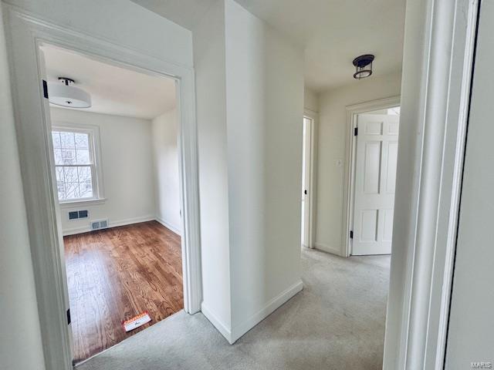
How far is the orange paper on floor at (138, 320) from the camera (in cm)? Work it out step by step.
Endpoints: (123, 328), (149, 315)
Actual size ≈ 24.8 cm
Size in pixels = √((149 - 123)² + (328 - 315)²) = 29 px
Focal length ≈ 200 px
Distance from the camera = focal length · actual size / size in pixels = 200 · 24.8 / 29 = 171.0 cm
